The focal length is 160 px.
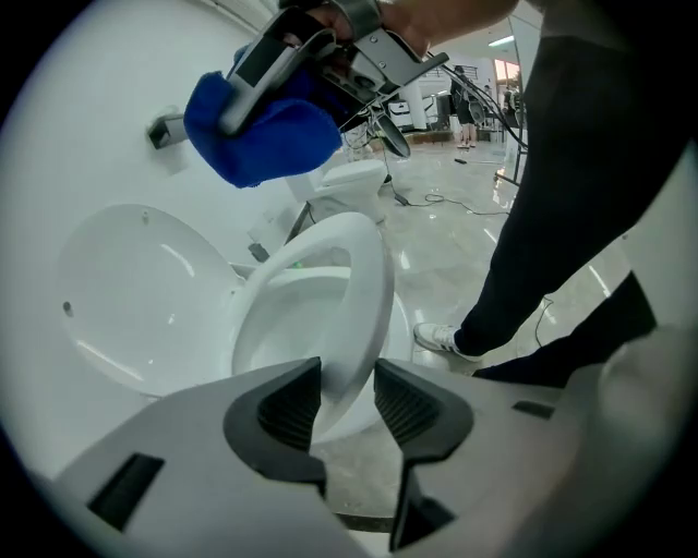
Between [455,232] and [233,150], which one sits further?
[455,232]

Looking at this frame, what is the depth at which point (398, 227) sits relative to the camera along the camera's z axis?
110.5cm

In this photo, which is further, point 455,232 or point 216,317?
point 455,232

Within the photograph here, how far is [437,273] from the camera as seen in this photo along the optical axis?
30.62 inches

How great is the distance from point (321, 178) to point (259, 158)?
43.39 inches

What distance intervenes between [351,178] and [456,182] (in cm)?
126.3

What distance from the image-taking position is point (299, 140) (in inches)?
3.54

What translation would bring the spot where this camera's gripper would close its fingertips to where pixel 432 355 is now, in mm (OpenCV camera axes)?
(302, 239, 436)

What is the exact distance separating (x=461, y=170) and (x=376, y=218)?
155.5 cm

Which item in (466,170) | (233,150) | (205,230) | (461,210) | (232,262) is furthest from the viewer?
(466,170)

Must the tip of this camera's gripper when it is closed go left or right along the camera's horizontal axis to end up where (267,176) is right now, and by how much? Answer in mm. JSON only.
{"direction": "left", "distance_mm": 69}

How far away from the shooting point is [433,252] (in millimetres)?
875

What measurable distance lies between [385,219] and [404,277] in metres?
0.590

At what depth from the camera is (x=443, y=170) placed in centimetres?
169.3

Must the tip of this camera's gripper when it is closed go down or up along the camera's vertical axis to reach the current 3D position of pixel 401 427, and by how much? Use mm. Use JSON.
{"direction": "down", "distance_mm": 35}

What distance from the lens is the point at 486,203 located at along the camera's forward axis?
3.479ft

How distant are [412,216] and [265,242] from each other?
1.069 meters

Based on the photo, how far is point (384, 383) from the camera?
9.4 cm

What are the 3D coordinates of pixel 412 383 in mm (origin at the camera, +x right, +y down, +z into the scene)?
(31, 52, 70)

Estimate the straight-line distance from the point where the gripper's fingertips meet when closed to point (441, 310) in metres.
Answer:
0.675

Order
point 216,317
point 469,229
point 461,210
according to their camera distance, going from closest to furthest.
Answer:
point 216,317, point 469,229, point 461,210

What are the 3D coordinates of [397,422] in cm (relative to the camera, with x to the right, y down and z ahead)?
(2.9, 8.8, 7.9)

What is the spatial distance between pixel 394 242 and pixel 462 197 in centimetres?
87.1

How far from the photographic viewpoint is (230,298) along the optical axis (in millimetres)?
372

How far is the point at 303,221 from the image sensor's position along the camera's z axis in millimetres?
1584

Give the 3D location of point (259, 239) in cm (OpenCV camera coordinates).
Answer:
(-57.0, -24.6, 94.8)

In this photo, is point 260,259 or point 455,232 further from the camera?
point 455,232
